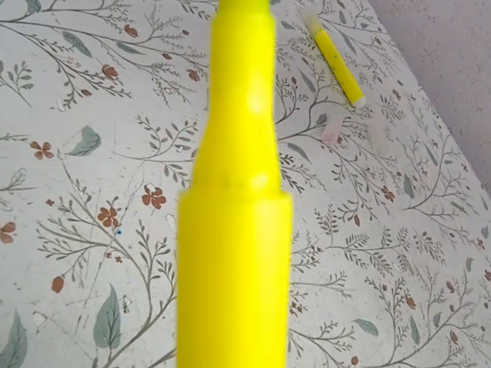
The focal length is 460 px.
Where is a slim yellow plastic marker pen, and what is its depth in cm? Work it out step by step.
Pixel: (230, 327)
Opposite edges: (178, 297), (288, 300)
Apparent size = sqrt((288 - 178)^2 + (300 - 297)^2) = 110 px
True size: about 1.4 cm
Depth = focal length * true size / apparent size = 460 * 1.4 / 110 = 5.9 cm
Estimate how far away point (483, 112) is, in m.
0.68
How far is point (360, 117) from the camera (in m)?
0.51
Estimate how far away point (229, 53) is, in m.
0.06
